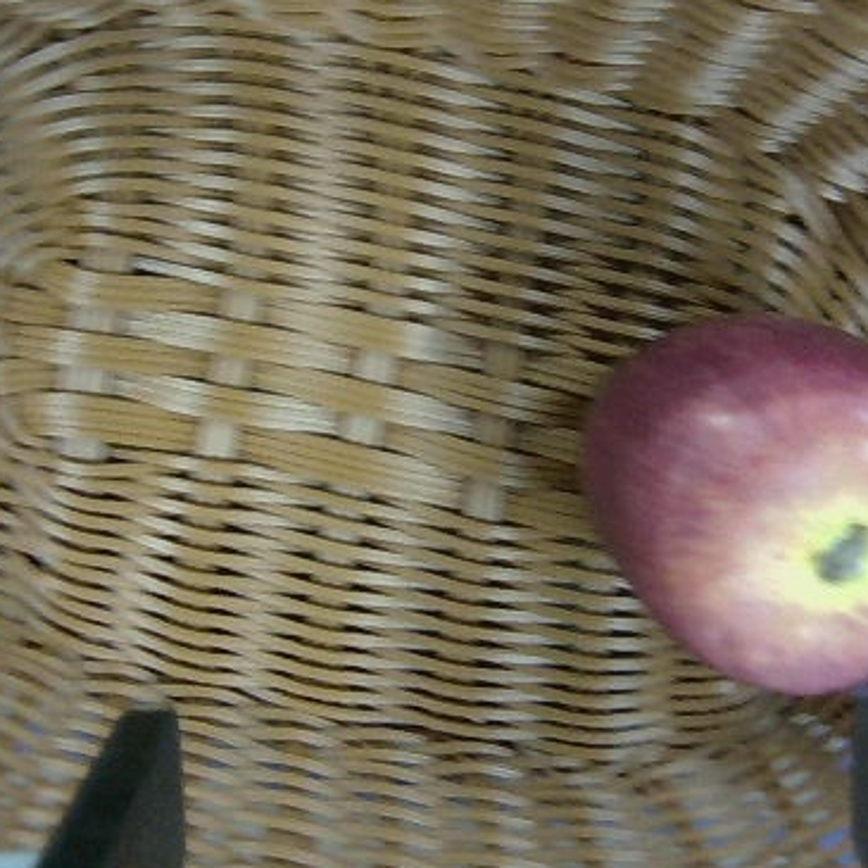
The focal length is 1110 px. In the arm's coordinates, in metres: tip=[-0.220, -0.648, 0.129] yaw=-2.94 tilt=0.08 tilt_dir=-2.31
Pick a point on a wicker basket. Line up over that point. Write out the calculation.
Wicker basket: pixel (193, 162)
Going straight down, the gripper lands at: (448, 537)
Offset right in the image ≈ -0.058 m
Offset up in the image ≈ 0.092 m
Image right, in the arm's axes = (cos(yaw), sin(yaw)) = (cos(-2.94), sin(-2.94)) = (-0.980, -0.200)
Image up, in the arm's axes = (-sin(yaw), cos(yaw)) = (0.200, -0.980)
Move = offset right × image right + offset up × image up = -0.058 × (-0.980, -0.200) + 0.092 × (0.200, -0.980) = (0.075, -0.079) m
New position = tip + move = (-0.220, -0.648) + (0.075, -0.079) = (-0.145, -0.727) m
Length of the move = √(0.075² + (-0.079)²) = 0.109 m
Already lined up (within 0.02 m)? 0.109 ≥ 0.02, so no
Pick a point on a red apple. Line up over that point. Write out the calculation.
Red apple: pixel (785, 495)
Going straight down, the gripper lands at: (448, 537)
Offset right in the image ≈ 0.060 m
Offset up in the image ≈ 0.021 m
Image right, in the arm's axes = (cos(yaw), sin(yaw)) = (cos(-2.94), sin(-2.94)) = (-0.980, -0.200)
Image up, in the arm's axes = (-sin(yaw), cos(yaw)) = (0.200, -0.980)
Move = offset right × image right + offset up × image up = 0.060 × (-0.980, -0.200) + 0.021 × (0.200, -0.980) = (-0.055, -0.033) m
New position = tip + move = (-0.220, -0.648) + (-0.055, -0.033) = (-0.275, -0.681) m
Length of the move = √((-0.055)² + (-0.033)²) = 0.064 m
Already lined up (within 0.02 m)? 0.064 ≥ 0.02, so no
